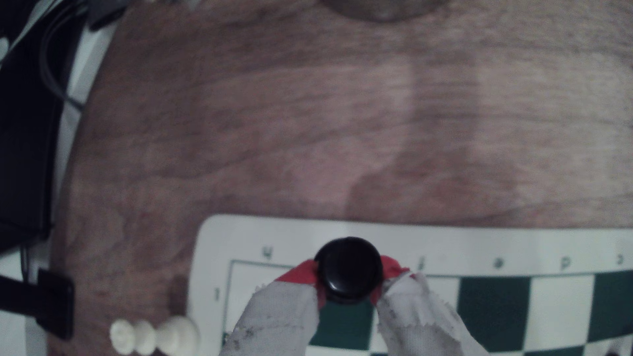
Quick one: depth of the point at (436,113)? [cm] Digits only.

20

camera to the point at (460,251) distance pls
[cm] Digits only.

18

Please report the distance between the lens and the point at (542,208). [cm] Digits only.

18

